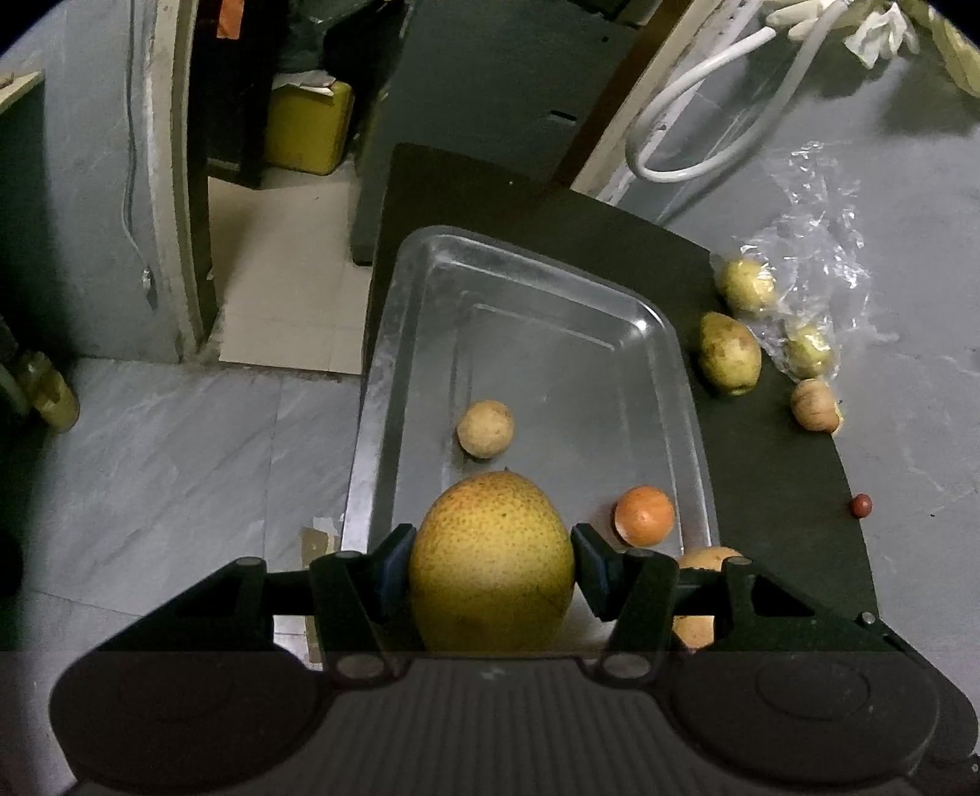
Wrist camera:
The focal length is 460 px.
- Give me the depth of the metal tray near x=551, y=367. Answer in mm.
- 278 millimeters
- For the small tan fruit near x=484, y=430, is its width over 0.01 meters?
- Yep
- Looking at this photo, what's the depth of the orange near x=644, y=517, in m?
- 0.22 meters
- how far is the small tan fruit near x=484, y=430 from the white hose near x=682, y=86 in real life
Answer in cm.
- 50 centimeters
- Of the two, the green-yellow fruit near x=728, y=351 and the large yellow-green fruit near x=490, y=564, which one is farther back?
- The green-yellow fruit
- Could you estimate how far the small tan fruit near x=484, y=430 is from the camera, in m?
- 0.21 meters
